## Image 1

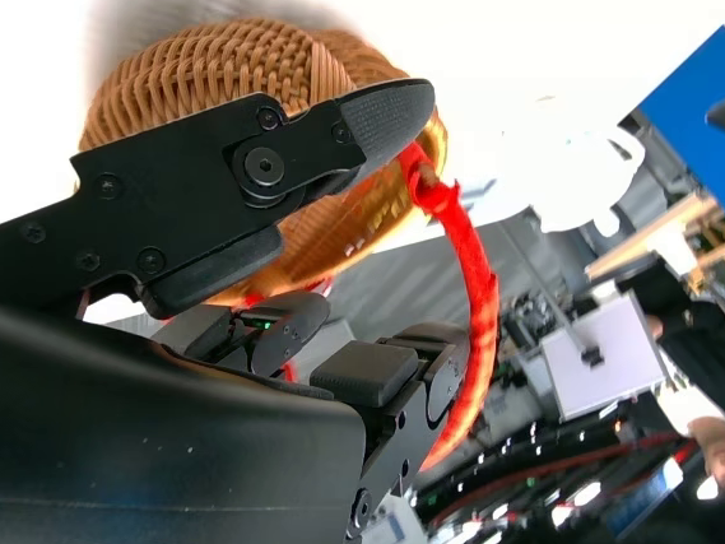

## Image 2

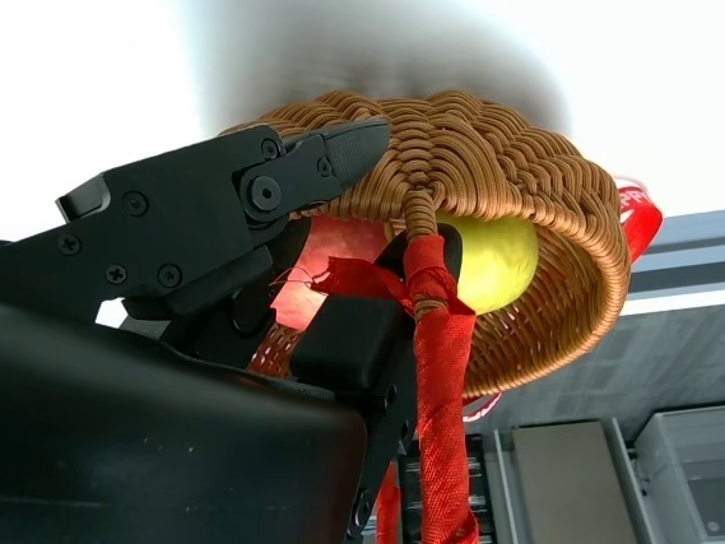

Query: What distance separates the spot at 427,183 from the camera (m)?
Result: Somewhere near 0.155m.
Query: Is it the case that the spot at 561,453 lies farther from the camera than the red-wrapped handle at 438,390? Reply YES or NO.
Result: YES
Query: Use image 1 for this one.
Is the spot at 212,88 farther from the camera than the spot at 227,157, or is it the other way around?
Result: The spot at 212,88 is farther.
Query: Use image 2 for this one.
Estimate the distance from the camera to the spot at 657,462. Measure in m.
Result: Estimated at 1.875m.
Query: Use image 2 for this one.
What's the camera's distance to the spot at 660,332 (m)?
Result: Approximately 1.418m.
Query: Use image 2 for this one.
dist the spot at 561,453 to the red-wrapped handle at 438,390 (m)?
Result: Roughly 2.044m.
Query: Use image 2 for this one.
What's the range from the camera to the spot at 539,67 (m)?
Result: I'd say 0.220m.
